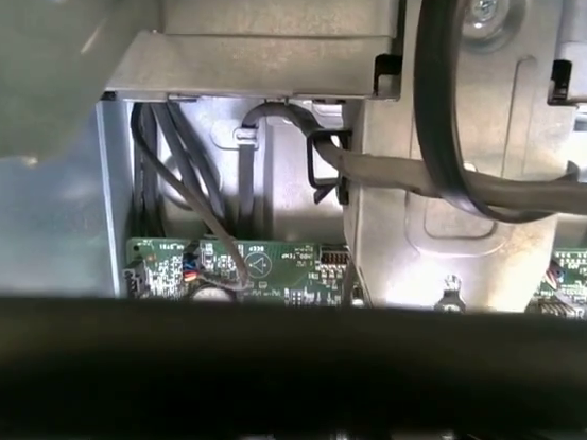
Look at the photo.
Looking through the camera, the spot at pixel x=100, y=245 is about 19 cm away.
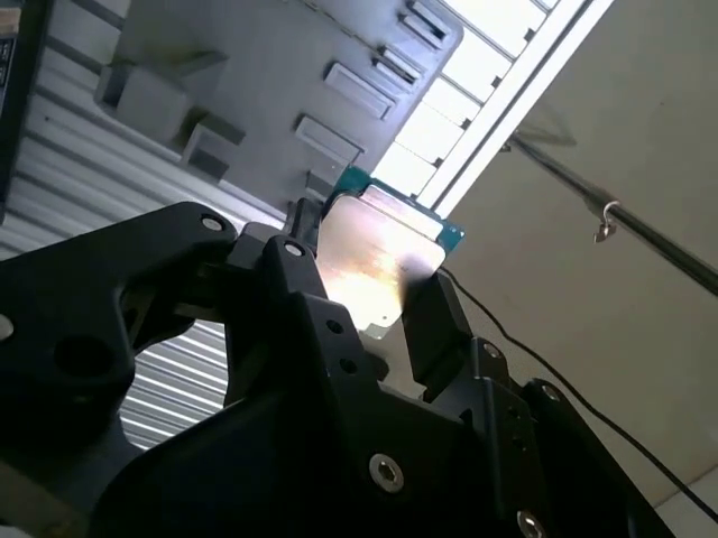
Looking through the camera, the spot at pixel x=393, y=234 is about 14 cm away.
